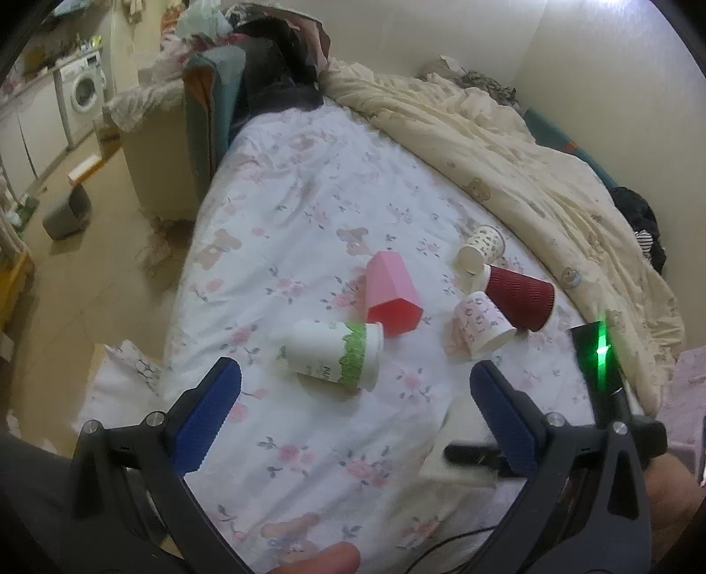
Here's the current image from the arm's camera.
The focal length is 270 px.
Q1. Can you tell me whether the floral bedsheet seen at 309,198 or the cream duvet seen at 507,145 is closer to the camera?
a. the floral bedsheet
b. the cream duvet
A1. a

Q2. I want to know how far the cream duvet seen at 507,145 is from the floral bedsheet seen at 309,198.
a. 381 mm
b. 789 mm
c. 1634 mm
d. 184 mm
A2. b

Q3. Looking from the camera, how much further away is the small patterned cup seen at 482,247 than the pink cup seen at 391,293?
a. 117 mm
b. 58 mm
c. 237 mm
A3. a

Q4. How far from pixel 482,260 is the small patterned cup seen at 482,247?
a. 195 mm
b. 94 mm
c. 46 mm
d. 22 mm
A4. d

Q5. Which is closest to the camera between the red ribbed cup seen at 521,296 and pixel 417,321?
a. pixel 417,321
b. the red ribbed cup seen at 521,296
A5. a

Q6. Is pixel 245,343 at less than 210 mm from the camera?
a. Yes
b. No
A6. b

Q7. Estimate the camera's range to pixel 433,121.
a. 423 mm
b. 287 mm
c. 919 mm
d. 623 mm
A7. d

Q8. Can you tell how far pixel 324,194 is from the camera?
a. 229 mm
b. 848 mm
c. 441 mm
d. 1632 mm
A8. c

